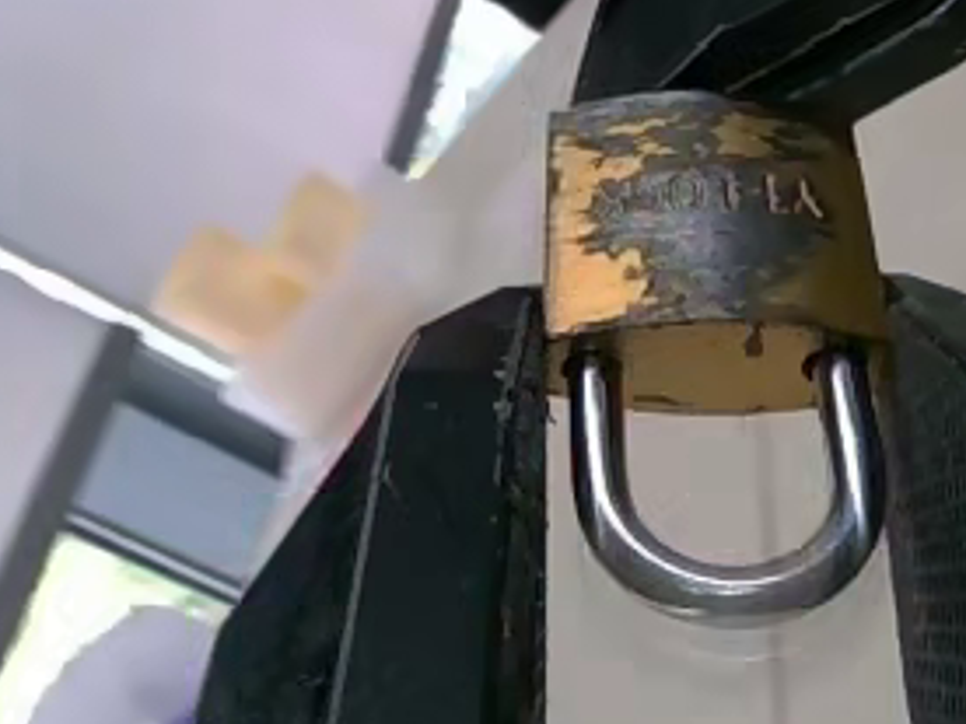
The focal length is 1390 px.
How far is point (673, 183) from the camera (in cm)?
9.5
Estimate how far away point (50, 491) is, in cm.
81.9
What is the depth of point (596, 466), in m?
0.092
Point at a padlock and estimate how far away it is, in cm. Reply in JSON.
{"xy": [712, 274], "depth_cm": 9.2}
